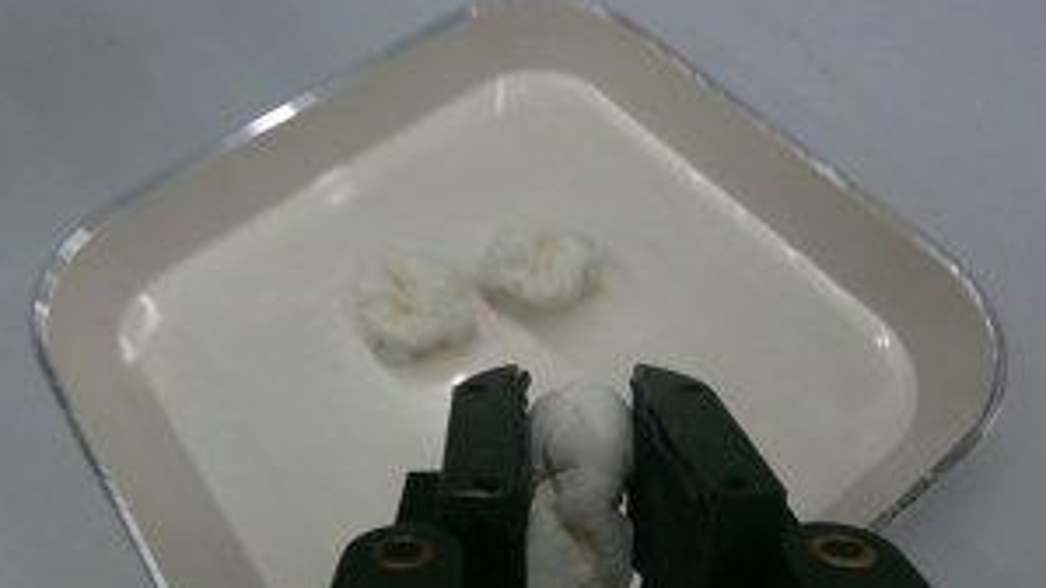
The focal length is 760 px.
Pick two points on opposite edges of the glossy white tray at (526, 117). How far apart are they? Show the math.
Physical size ≈ 16.5 cm
Edges: (64, 401), (890, 217)
Apparent size = √((890 - 64)² + (401 - 217)²) = 846 px
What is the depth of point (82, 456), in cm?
15.9
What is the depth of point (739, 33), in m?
0.205
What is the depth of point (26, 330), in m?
0.176
